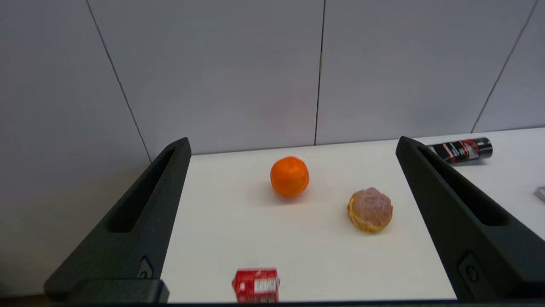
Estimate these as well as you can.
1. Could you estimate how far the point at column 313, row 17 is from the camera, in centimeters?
It's about 49.3 cm away.
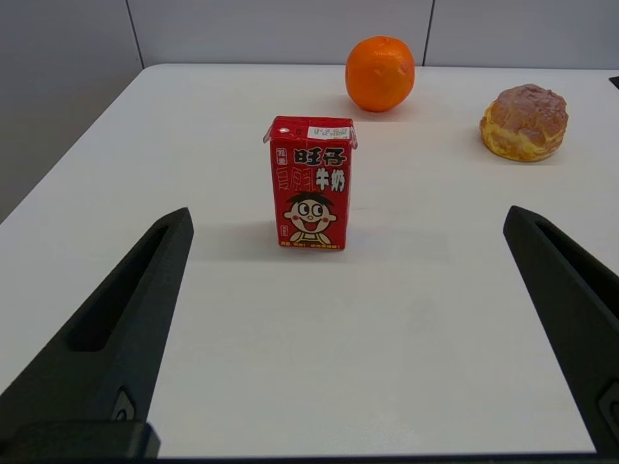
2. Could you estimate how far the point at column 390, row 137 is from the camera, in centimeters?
It's about 42.7 cm away.
